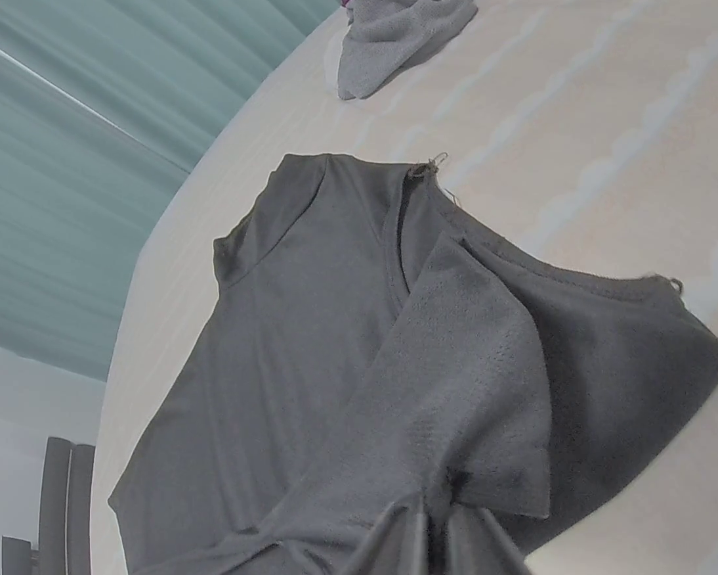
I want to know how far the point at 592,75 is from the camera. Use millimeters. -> ~168 millimeters
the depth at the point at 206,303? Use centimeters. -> ~42.2 centimeters
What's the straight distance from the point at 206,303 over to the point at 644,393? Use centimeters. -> ~44.3 centimeters
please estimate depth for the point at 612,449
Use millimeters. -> ~85 millimeters
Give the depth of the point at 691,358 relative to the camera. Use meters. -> ~0.072 meters
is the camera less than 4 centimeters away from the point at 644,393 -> nope
